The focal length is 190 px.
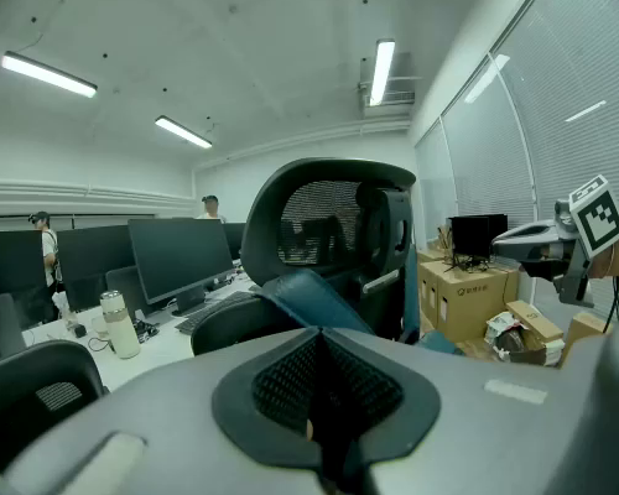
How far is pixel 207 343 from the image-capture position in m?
0.184

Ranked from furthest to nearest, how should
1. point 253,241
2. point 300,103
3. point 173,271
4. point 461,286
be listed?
1. point 300,103
2. point 461,286
3. point 173,271
4. point 253,241

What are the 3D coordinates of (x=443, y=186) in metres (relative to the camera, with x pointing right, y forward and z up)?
(1.831, 2.130, 0.830)

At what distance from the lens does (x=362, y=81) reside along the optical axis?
7.203 feet

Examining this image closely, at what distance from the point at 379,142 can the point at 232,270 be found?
3.257m

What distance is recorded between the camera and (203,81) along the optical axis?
183.4 centimetres

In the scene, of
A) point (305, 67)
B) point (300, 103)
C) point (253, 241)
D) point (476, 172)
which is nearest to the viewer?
point (253, 241)

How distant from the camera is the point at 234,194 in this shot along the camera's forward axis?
11.788 ft

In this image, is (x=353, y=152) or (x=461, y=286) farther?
(x=353, y=152)

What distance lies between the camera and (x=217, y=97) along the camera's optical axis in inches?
86.82

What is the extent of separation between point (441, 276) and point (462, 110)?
1.800 meters

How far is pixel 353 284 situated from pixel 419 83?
11.244 ft

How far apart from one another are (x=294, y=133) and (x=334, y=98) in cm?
95.8

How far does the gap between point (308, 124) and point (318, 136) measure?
0.331 meters

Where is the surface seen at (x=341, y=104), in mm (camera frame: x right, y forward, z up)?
(541, 2774, 2536)

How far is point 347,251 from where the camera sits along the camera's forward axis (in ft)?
0.863

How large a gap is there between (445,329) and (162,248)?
191.1 cm

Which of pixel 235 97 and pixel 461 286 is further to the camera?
pixel 235 97

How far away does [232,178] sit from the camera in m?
3.558

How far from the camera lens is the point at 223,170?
3569 millimetres

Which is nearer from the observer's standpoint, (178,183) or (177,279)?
(177,279)

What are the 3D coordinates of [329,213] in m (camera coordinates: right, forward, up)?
(0.027, 0.242, 0.045)

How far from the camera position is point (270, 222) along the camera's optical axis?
0.218 metres
